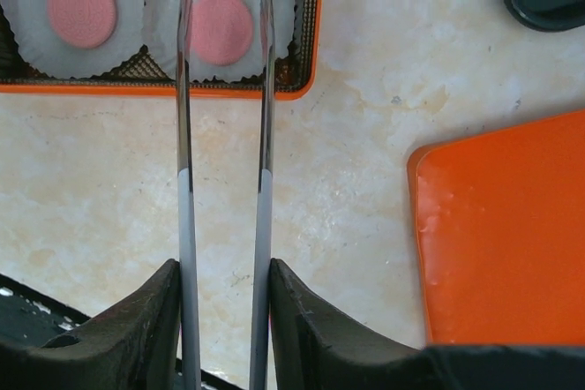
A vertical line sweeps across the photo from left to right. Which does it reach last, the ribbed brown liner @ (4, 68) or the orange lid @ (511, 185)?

The orange lid.

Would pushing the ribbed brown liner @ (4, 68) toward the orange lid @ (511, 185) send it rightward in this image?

Yes.

